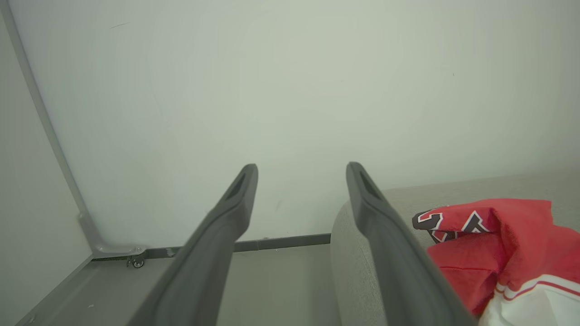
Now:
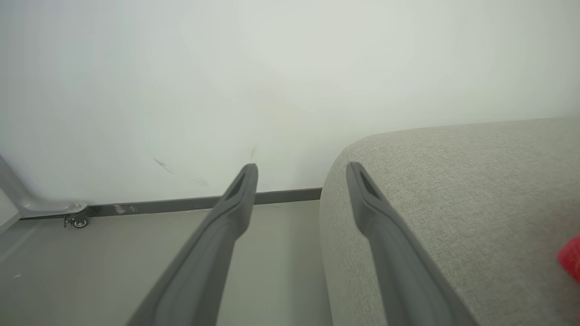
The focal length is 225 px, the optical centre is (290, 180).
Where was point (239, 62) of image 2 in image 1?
[270, 145]
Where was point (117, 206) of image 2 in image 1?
[168, 250]
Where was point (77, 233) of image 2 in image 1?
[135, 272]
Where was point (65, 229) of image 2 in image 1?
[126, 269]
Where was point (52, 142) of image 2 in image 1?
[130, 200]
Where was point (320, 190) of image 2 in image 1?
[330, 235]
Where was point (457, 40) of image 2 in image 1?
[421, 125]
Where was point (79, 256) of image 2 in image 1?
[139, 290]
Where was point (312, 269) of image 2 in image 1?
[326, 299]
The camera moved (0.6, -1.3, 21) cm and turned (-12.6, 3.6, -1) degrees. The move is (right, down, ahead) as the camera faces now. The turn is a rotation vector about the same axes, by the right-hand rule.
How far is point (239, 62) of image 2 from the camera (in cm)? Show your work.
Match in image 1: (270, 145)
Lens distortion: small
With the camera's turn undone = (270, 145) rotated by (12.6, -3.6, 1) degrees = (255, 91)
Shift in y = 91 - 62 = 29 px
Pixels from centre = 91 - 180 = -89 px
Depth = (focal length × move down - pixels from centre × move ahead) / shift = (225 × (-1.3) - (-89) × 21) / 29 = (-292.5 - (-1869)) / 29 = 1576.5 / 29 = 54.4 cm
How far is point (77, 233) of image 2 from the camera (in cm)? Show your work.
Match in image 1: (135, 272)
Lens distortion: too large to triangulate
Depth ≈ 73.0 cm
